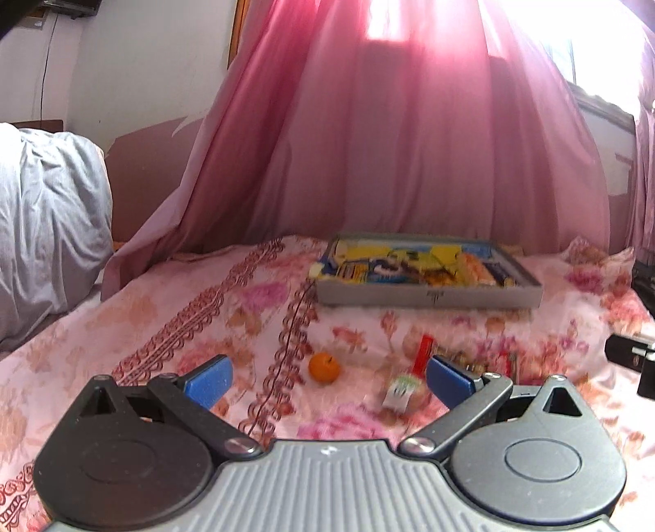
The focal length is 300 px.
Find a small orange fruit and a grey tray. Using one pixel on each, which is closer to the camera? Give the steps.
Small orange fruit: pixel (323, 368), depth ≈ 35.6 cm
Grey tray: pixel (430, 296), depth ≈ 41.3 cm
Comparison: 35.6 < 41.3
Closer to the camera: small orange fruit
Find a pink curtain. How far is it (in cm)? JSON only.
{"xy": [389, 143], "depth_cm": 69.3}
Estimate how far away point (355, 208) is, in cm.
77.7
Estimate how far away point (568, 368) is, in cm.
33.3
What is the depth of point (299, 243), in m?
0.66
